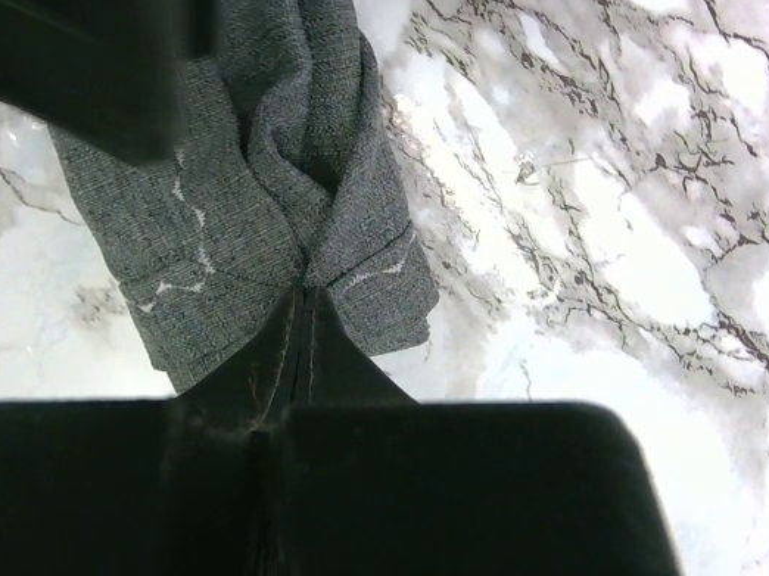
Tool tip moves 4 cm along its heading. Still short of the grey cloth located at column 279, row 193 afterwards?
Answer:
no
